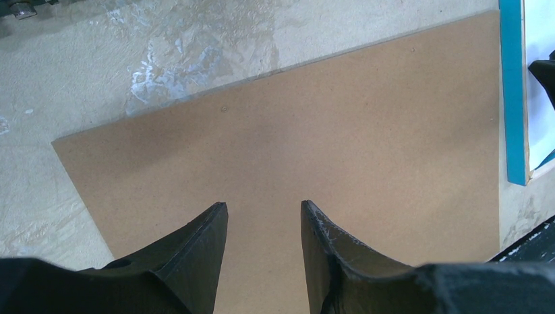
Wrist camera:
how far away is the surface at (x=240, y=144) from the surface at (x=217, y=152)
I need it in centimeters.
About 1.9 centimeters.
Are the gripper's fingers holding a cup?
No, there is nothing between the fingertips.
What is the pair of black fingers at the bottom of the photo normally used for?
They are used for gripping and picking up objects.
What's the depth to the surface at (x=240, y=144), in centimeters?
About 22.7 centimeters.
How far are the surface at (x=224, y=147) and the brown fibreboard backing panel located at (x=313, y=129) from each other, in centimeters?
About 7.6 centimeters.
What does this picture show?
A flat brown board lies on a stained, pale grey surface in front of two black gripper fingers, with part of a blue-edged object at the right.
